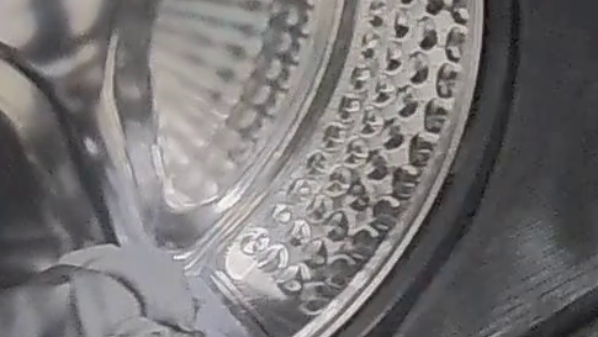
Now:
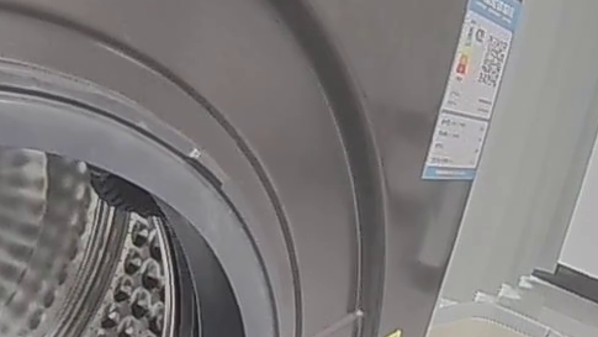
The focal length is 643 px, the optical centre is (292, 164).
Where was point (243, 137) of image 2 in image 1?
out of view
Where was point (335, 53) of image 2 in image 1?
out of view
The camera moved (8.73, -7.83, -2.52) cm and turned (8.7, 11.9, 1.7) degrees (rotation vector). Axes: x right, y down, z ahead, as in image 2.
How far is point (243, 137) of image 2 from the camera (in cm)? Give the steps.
In image 1: out of view, so can't triangulate
Depth by eye ~ 26.0 cm
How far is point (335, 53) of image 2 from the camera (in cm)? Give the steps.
In image 1: out of view, so can't triangulate
Depth by eye ~ 27.3 cm
